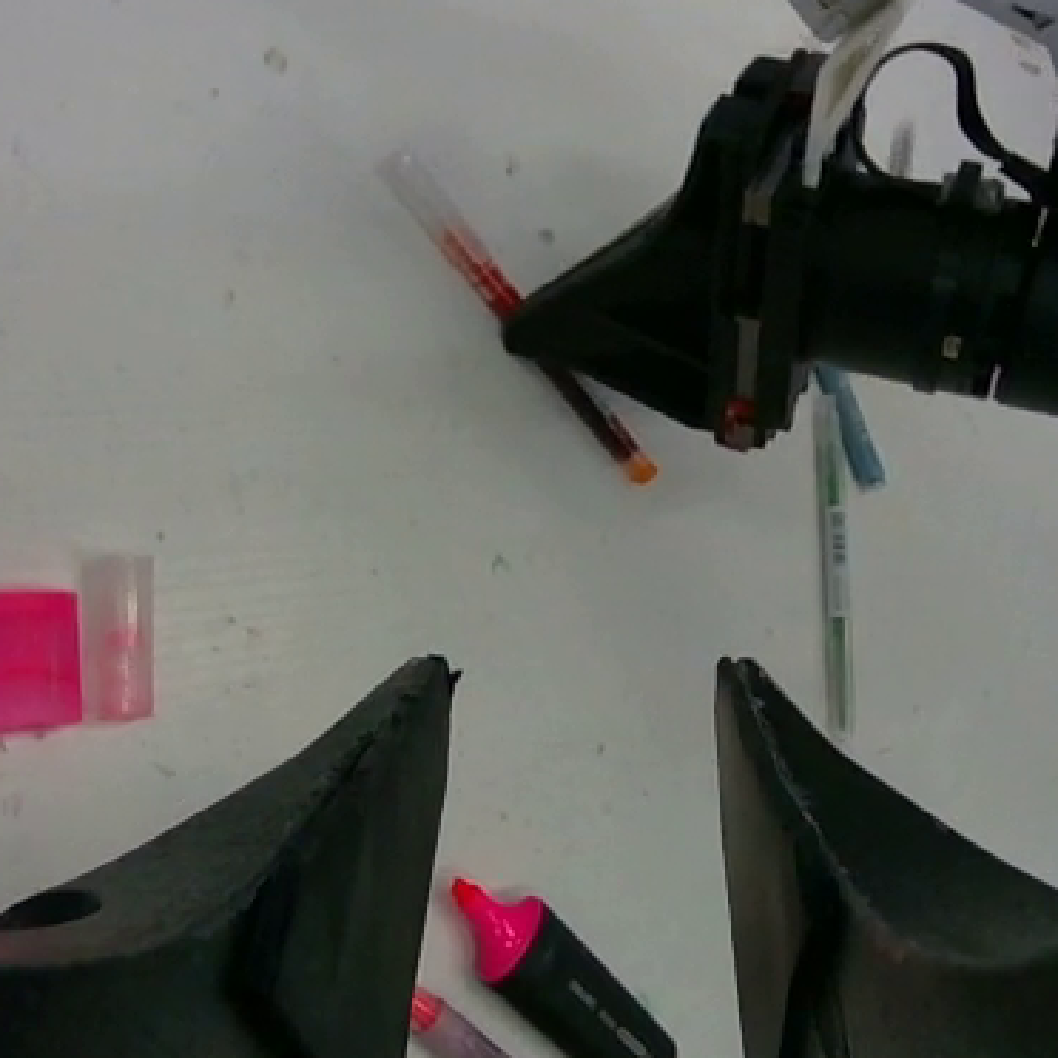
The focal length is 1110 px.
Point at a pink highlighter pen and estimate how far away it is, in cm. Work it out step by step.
Pixel: (536, 962)
Endpoints: (526, 1020), (593, 954)
Span in the image = √((593 - 526)² + (1020 - 954)²) = 94 px
True span ≈ 2.6 cm
Distance from the camera = focal length × true span / span in the image = 1110 × 2.6 / 94 = 30.7 cm
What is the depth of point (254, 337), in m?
0.312
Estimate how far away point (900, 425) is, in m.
0.541
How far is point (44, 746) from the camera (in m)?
0.251
